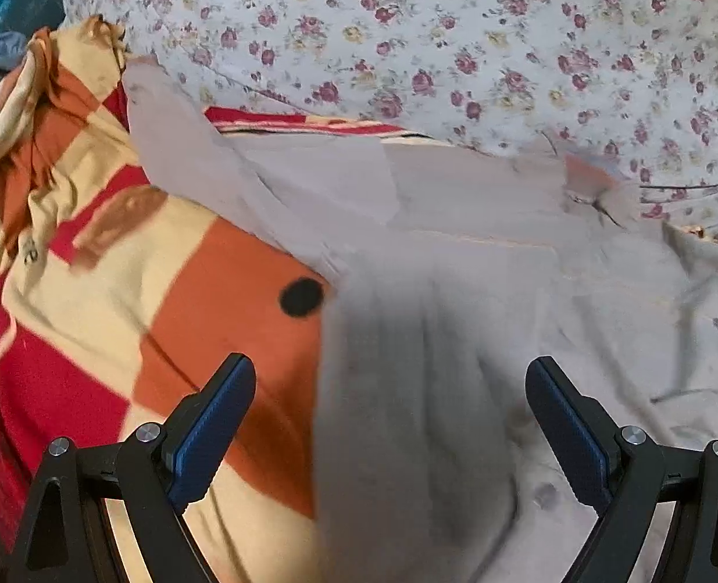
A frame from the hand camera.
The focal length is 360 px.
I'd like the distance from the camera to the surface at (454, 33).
0.333 meters
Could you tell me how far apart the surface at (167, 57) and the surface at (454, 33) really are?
0.384 meters
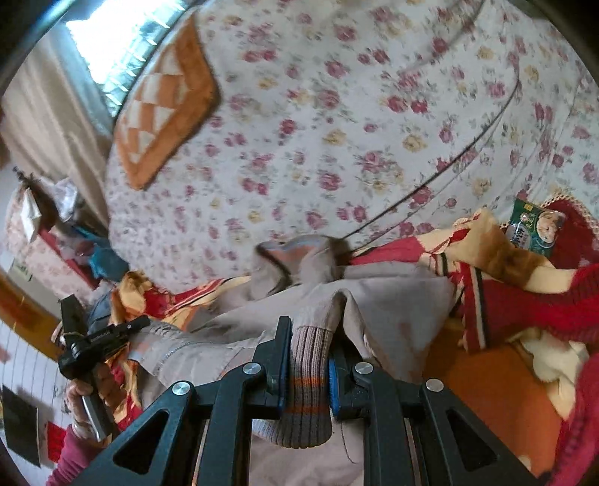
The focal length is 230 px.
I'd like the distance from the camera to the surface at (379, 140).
0.238 meters
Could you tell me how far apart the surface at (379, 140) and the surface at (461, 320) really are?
0.218 meters
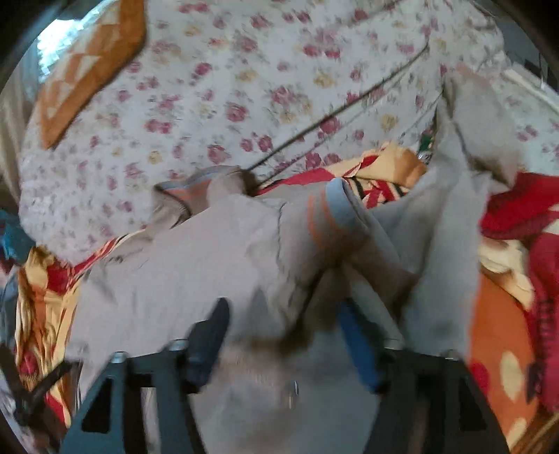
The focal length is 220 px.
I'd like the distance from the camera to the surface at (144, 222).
0.317 meters
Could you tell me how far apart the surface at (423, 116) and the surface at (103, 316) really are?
0.506 meters
